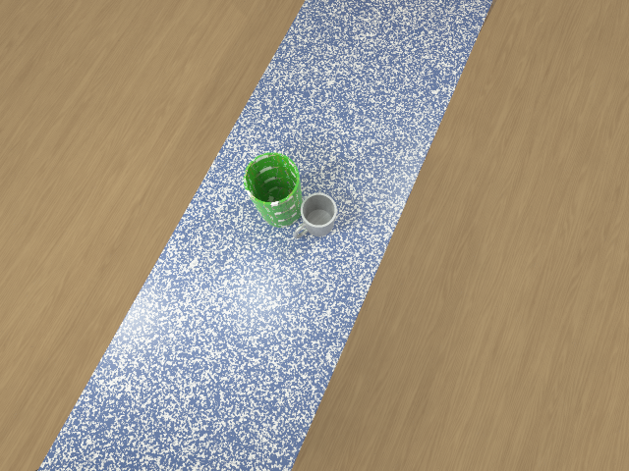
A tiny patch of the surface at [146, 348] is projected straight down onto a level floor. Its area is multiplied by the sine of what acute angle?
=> 90 deg
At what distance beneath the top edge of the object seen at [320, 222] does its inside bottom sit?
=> 10.1 centimetres
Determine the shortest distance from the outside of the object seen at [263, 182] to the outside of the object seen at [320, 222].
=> 0.7 centimetres
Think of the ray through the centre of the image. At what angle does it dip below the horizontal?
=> 76 deg
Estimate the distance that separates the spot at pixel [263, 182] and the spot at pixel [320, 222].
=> 18.0 centimetres
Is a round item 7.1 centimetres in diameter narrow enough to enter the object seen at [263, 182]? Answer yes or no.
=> yes
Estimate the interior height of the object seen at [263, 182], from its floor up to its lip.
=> 19.6 centimetres
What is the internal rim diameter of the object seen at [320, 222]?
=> 7.6 centimetres
